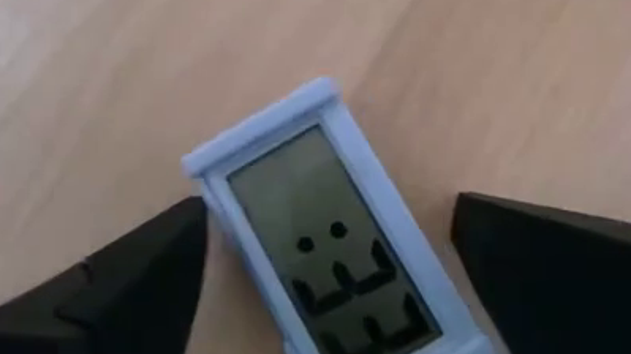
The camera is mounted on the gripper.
> How far does the dark-digit label at column 331, row 263 lie from the point of view of this shot?
A: 3.9 inches B: 2.1 inches C: 1.1 inches
A
> Tell me the distance between the camera and pixel column 549, row 195.
A: 4.3 inches B: 2.4 inches C: 7.6 inches D: 1.3 inches
A
> Please give distance of pixel column 35, row 94 from the dark-digit label at column 331, row 263.
A: 0.8 inches B: 1.5 inches C: 0.4 inches D: 3.2 inches
D
> For this image, determine the depth of pixel column 574, row 233.
A: 4.6 inches B: 3.0 inches
B
> What is the Euclidean distance between pixel column 549, row 195 and pixel column 612, row 76?
A: 2.4 inches B: 0.5 inches C: 5.0 inches D: 1.1 inches
D
> is pixel column 35, row 94 closer than 8.7 inches to the camera
A: Yes B: No
A
> Which one is deeper in the image, pixel column 258, row 297 or pixel column 585, row 280?
A: pixel column 585, row 280 B: pixel column 258, row 297
B
